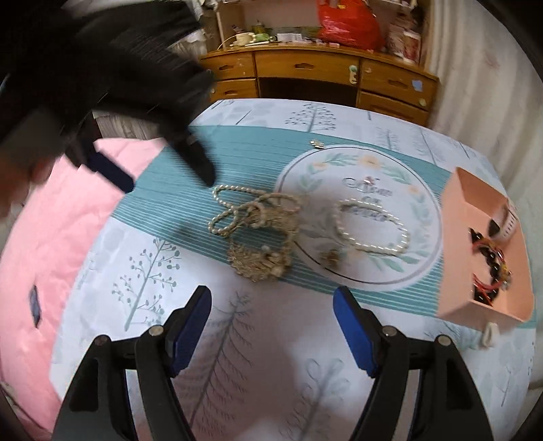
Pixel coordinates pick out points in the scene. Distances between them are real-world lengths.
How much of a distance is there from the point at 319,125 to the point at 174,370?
1.135 feet

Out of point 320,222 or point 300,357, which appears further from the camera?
point 320,222

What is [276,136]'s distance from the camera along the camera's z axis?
0.29 m

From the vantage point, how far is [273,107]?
0.35 m

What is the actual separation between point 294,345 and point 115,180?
208mm

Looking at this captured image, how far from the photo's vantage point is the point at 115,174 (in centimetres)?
14.4

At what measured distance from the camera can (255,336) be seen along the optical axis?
0.15 metres

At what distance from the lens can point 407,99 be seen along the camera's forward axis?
1.995ft

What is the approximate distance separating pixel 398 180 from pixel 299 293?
18.7 cm

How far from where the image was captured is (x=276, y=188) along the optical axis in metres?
0.23

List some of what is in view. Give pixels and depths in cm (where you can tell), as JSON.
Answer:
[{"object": "pink quilt", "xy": [51, 237]}, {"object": "tiny gold charm", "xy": [317, 144], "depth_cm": 26.5}, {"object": "red bag", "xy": [345, 24]}, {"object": "pearl bracelet", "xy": [369, 231]}, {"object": "pink box", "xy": [455, 217]}, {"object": "wooden desk", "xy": [305, 68], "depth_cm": 70.0}]

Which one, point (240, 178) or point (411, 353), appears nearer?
point (411, 353)

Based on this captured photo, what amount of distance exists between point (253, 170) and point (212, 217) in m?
0.08

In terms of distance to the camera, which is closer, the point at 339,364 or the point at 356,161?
the point at 339,364

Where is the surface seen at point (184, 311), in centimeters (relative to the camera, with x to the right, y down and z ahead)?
(-4.3, 3.8, 9.0)

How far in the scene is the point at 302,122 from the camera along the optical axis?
30.6 cm

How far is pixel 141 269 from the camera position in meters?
0.19

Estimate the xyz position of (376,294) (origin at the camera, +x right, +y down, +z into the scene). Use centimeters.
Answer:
(8.7, 5.0, 15.3)
